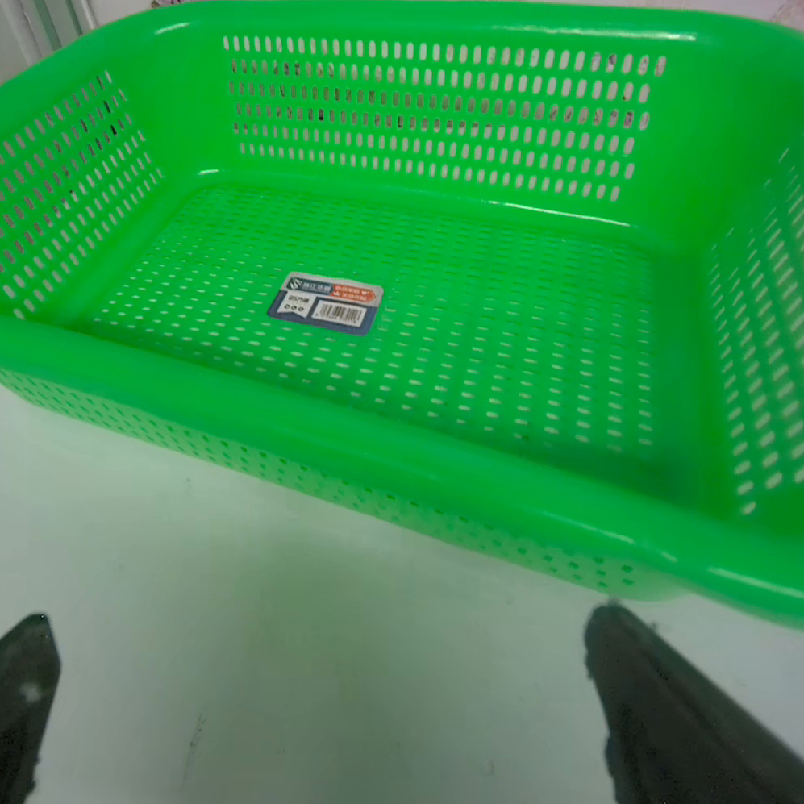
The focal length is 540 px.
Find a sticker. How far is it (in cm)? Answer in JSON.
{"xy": [329, 302], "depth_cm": 28.6}
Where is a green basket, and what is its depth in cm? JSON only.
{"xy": [705, 366], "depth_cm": 22.5}
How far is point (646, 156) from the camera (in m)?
0.275
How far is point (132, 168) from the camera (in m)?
0.336
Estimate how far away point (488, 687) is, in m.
0.168
